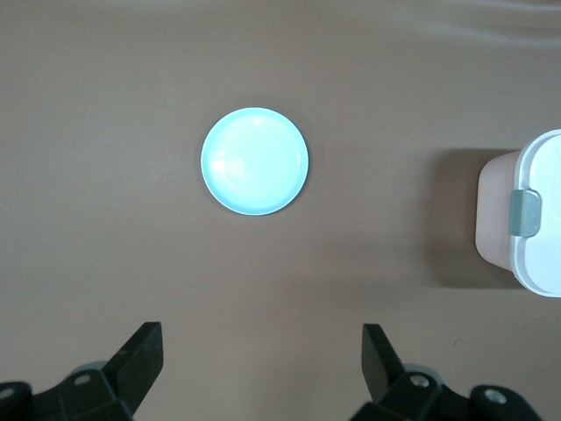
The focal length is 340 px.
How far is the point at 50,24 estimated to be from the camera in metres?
0.582

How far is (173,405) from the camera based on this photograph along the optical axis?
2.060ft

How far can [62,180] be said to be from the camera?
0.597 meters

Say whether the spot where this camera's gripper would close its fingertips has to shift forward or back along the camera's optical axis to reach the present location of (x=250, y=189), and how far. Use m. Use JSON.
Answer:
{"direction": "forward", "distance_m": 0.438}

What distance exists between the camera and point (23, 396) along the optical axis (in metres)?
0.097

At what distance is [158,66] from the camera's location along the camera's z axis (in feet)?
1.940

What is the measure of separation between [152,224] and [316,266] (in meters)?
0.305

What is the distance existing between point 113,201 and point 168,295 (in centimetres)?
19.5

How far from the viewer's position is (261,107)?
601mm

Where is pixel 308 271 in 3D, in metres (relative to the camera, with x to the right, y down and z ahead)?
(0.045, 0.104, 0.621)

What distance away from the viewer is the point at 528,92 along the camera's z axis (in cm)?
61.5

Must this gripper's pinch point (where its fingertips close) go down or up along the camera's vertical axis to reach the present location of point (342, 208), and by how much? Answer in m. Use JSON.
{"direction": "up", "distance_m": 0.073}

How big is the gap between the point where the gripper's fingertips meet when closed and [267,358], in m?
0.507

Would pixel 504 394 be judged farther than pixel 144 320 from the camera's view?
No

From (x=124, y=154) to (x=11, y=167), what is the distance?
198 mm

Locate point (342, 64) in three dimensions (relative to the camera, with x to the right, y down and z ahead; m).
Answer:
(0.105, -0.266, 0.601)

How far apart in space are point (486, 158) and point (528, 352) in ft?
1.245

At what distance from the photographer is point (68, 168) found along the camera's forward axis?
0.597 metres

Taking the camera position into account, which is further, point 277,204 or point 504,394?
point 277,204

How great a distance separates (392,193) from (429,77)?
218mm

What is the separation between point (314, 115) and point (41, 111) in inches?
18.85

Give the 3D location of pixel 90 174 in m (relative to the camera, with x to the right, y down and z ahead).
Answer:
(-0.342, -0.070, 0.599)

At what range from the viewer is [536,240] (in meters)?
0.471

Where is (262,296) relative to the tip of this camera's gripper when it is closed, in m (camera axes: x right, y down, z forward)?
(-0.028, 0.088, 0.457)

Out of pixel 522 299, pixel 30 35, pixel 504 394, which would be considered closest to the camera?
pixel 504 394

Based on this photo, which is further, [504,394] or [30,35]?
[30,35]

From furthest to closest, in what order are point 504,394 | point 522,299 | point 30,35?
point 522,299 > point 30,35 > point 504,394
